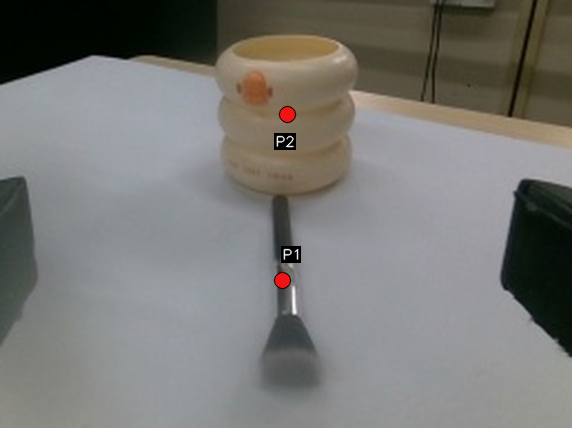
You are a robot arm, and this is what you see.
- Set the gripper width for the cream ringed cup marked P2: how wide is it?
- 97 millimeters
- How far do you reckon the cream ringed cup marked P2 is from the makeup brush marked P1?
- 116 millimeters
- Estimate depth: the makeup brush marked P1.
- 260 millimeters
